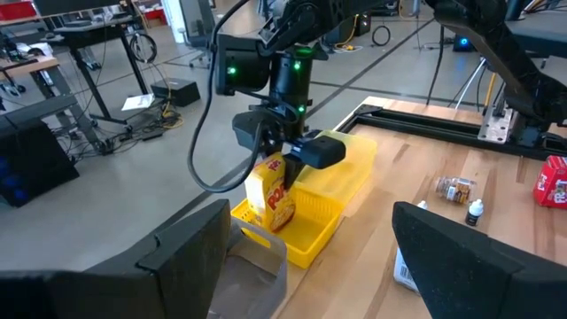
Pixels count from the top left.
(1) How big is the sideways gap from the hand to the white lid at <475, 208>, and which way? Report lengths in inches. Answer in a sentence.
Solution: The side-to-side move that centers the gripper on the white lid at <475, 208> is 11.1 inches to the right.
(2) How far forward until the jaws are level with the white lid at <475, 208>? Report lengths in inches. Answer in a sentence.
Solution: Ignoring sideways offset, the white lid at <475, 208> is ahead of the fingertips along the gripper's pointing direction by 11.6 inches.
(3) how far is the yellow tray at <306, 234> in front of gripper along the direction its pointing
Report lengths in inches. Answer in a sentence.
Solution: The axial distance from the jaws to the yellow tray at <306, 234> is 12.3 inches.
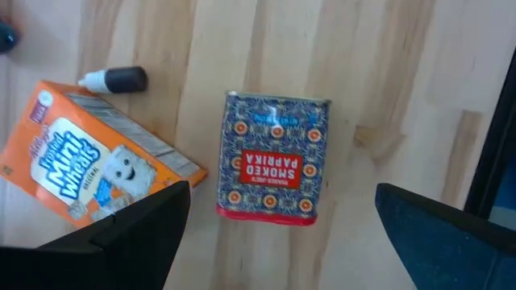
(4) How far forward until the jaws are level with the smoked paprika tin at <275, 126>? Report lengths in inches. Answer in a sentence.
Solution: Ignoring sideways offset, the smoked paprika tin at <275, 126> is ahead of the fingertips along the gripper's pointing direction by 2.2 inches.
